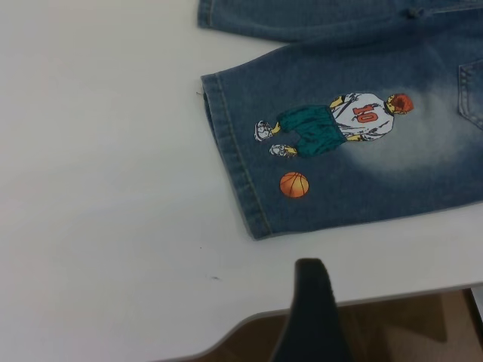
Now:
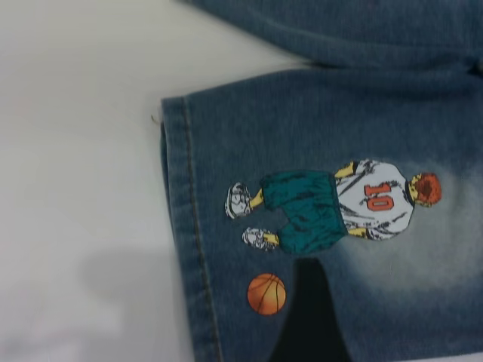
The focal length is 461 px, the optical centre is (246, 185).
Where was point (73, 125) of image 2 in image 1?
[142, 116]
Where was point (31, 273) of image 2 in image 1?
[130, 196]
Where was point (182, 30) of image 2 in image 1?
[198, 55]
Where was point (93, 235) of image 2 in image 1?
[164, 171]
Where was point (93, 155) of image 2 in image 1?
[156, 130]
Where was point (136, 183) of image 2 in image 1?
[185, 140]
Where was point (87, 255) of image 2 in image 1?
[162, 182]
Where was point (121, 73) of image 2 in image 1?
[166, 85]
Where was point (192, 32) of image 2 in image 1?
[205, 55]
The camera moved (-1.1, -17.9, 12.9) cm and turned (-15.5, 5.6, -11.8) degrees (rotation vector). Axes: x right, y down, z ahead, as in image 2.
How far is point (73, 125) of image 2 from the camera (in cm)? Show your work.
In image 1: (142, 116)
Lens distortion: small
With the camera's turn undone = (142, 116) rotated by (15.5, -5.6, 11.8) degrees = (114, -52)
Parallax in y = -52 - 125 = -177 px
Pixels from centre = -52 - 185 = -237 px
Depth = (focal length × move down - pixels from centre × move ahead) / parallax = (461 × (-17.9) - (-237) × 12.9) / (-177) = (-8251.9 - (-3057.3)) / (-177) = -5194.6 / (-177) = 29.3 cm
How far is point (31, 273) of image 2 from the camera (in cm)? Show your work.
In image 1: (130, 196)
Lens distortion: small
With the camera's turn undone = (130, 196) rotated by (15.5, -5.6, 11.8) degrees = (89, 37)
Parallax in y = 37 - 273 = -236 px
Pixels from centre = 37 - 185 = -148 px
Depth = (focal length × move down - pixels from centre × move ahead) / parallax = (461 × (-17.9) - (-148) × 12.9) / (-236) = (-8251.9 - (-1909.2)) / (-236) = -6342.7 / (-236) = 26.9 cm
